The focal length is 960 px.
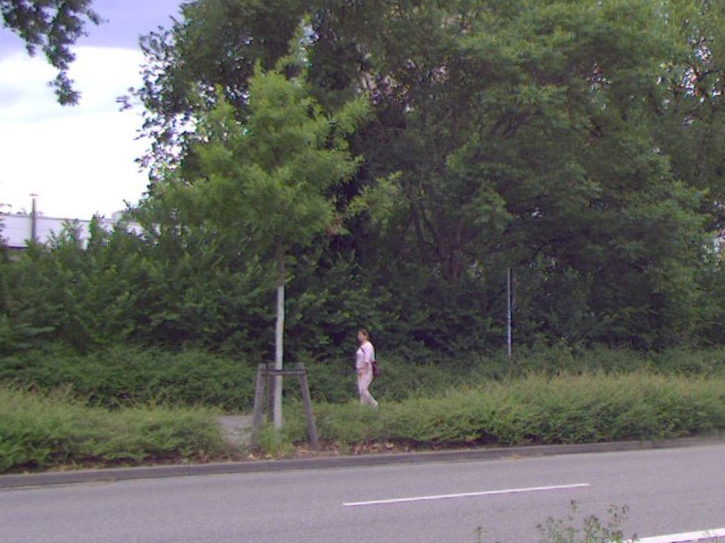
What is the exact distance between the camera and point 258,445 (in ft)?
41.7

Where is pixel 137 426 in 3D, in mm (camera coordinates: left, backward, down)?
(2716, -12046, 1833)

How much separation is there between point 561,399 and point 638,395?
1.65 meters

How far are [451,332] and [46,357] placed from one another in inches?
365

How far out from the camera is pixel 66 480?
1066 cm

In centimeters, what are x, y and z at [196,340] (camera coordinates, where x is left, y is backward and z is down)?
(320, -1926, 133)

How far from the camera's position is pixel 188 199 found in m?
12.6

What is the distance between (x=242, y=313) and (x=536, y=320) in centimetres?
793

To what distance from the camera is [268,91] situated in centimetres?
1315

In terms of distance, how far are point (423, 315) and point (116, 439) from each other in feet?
37.2

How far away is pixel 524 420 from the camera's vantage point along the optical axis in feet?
46.0

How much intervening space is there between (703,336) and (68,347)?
16.9 m

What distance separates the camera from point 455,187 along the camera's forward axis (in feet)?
85.7

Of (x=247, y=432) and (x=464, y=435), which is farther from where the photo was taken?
(x=464, y=435)

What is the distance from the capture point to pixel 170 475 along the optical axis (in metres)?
11.0

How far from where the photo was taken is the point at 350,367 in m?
20.3

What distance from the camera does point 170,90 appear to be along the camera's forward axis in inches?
786

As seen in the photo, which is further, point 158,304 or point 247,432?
point 158,304

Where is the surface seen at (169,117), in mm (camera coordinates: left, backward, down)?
(4305, -22553, -3337)

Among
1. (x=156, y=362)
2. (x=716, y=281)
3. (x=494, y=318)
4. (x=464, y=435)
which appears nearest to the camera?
(x=464, y=435)

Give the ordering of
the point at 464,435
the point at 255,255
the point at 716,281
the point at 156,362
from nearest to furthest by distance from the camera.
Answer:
the point at 464,435 → the point at 156,362 → the point at 255,255 → the point at 716,281

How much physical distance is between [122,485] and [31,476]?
136 cm

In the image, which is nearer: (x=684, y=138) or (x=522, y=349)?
(x=522, y=349)
